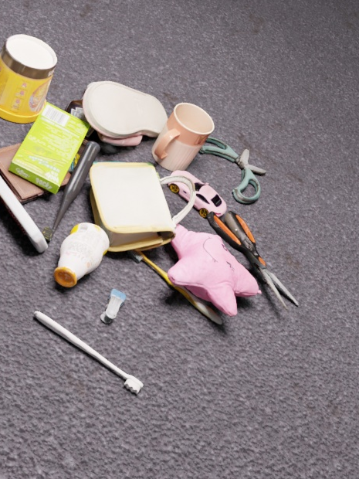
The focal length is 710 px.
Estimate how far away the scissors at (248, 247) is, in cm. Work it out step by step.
Edges: (212, 211), (295, 305)
Real size across the view ≈ 21.7 cm
Size in pixels = √((295 − 212)² + (305 − 211)²) = 125 px
Depth = focal length × real size / size in pixels = 710 × 21.7 / 125 = 123.3 cm
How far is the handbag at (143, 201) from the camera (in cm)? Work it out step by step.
Edges: (93, 213), (185, 214)
Real size across the view ≈ 15.1 cm
Size in pixels = √((185 − 93)² + (214 − 213)²) = 92 px
Depth = focal length × real size / size in pixels = 710 × 15.1 / 92 = 116.5 cm
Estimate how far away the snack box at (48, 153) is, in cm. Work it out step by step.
Edges: (68, 113), (31, 182)
Real size across the view ≈ 12.9 cm
Size in pixels = √((68 − 31)² + (182 − 113)²) = 78 px
Depth = focal length × real size / size in pixels = 710 × 12.9 / 78 = 117.4 cm
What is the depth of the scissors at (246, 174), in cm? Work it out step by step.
Edges: (209, 136), (257, 200)
Real size across the view ≈ 15.9 cm
Size in pixels = √((257 − 209)² + (200 − 136)²) = 80 px
Depth = focal length × real size / size in pixels = 710 × 15.9 / 80 = 141.1 cm
